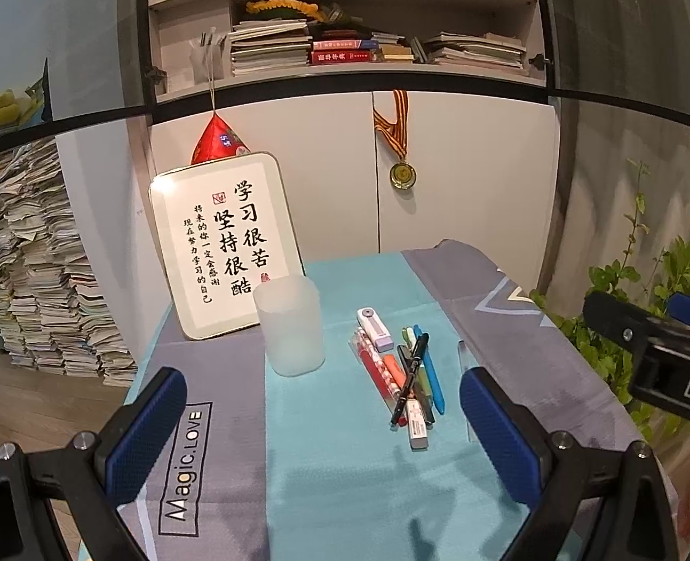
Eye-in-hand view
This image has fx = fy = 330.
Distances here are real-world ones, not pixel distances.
Pixel (x=397, y=200) and pixel (x=403, y=553): distance? Roughly is fine.
Answer: 714 millimeters.
Pixel (x=403, y=553) or pixel (x=101, y=44), which one's closer?
Answer: Pixel (x=403, y=553).
the depth at pixel (x=520, y=304)? Roughly is fine.
Answer: 454 millimeters.
I'd like the distance from the camera to pixel (x=397, y=200). Roughly is fine.
Answer: 769 millimeters.
Which is nearer to us in this shot, pixel (x=554, y=62) or pixel (x=112, y=398)?
Answer: Pixel (x=554, y=62).
camera to pixel (x=563, y=325) distance pls
Roughly is fine.
Answer: 641 millimeters.
